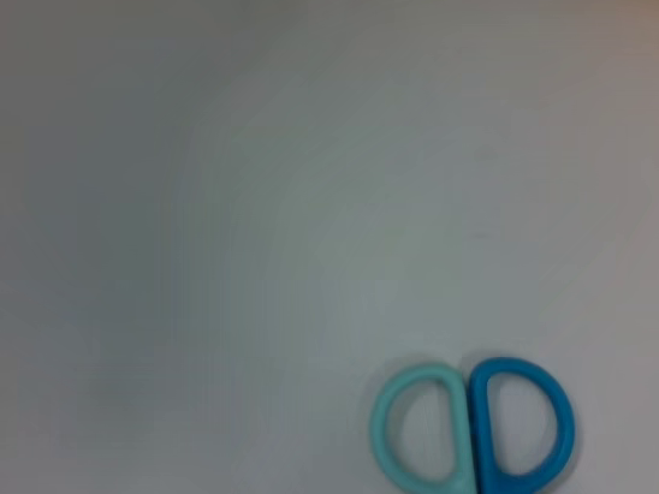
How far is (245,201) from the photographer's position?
0.679 ft

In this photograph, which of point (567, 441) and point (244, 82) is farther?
point (244, 82)

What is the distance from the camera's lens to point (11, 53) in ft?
0.715

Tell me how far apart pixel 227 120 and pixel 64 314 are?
0.072m

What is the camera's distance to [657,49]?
213 millimetres

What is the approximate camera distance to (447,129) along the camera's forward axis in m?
0.210

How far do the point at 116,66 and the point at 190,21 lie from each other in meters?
0.026

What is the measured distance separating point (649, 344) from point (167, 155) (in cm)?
14.3

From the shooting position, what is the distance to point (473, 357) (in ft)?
0.647

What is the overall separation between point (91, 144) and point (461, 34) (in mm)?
112

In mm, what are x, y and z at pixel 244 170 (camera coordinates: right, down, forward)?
(-24, -22, 209)

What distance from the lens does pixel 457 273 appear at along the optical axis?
202mm

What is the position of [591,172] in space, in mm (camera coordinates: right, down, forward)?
(73, -21, 206)

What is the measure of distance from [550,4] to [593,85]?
2.8 cm

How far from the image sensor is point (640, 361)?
196 mm

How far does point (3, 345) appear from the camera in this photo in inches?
7.88

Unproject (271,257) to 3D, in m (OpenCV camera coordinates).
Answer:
(-0.016, 0.003, 0.204)

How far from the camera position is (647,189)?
0.673 ft

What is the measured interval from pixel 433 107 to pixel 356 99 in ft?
0.073
